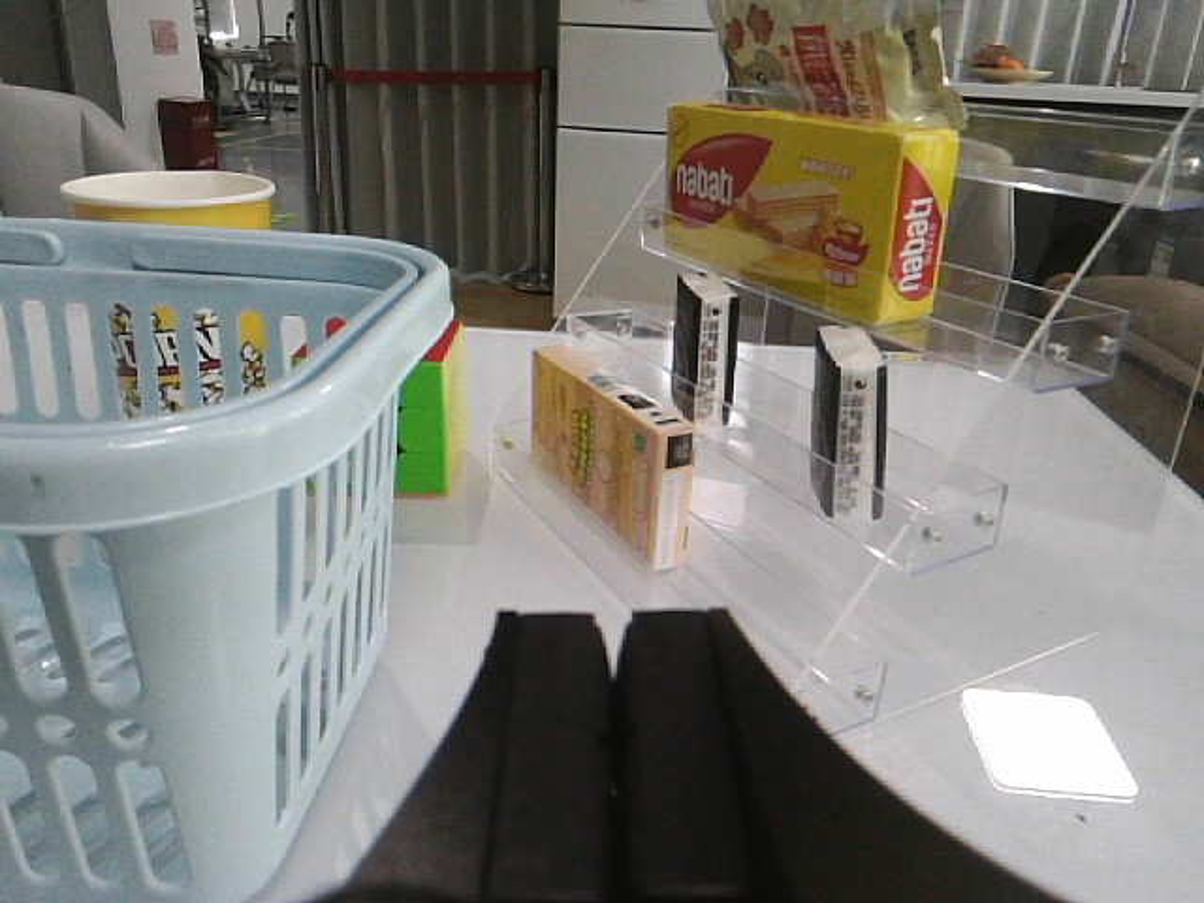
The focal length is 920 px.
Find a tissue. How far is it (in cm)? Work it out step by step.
Pixel: (847, 424)
Opposite edges: (849, 328), (849, 514)
Size in pixels = 514 - 328 = 186 px
Real size ≈ 8.3 cm
Distance = focal length * real size / size in pixels = 920 * 8.3 / 186 = 41.1 cm
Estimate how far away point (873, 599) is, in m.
0.495
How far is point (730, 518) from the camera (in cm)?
57.0
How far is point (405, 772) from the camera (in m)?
0.367
